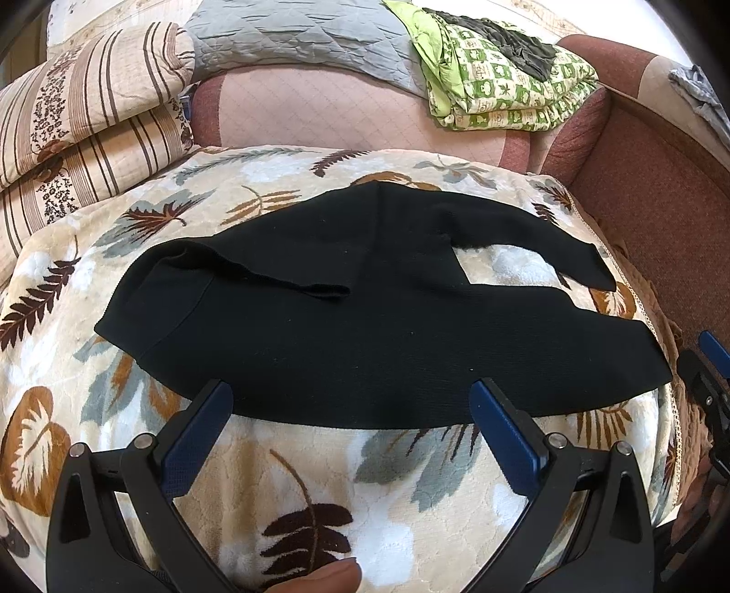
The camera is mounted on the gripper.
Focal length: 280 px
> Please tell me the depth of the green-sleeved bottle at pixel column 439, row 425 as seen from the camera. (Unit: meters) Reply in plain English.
No green-sleeved bottle in view, so I can't say.
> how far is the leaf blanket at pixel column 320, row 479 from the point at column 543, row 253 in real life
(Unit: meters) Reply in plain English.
roughly 0.333 m
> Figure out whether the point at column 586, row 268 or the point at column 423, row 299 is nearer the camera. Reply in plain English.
The point at column 423, row 299 is closer.
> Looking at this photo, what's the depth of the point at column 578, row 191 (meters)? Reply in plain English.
I'd say 0.515 m.
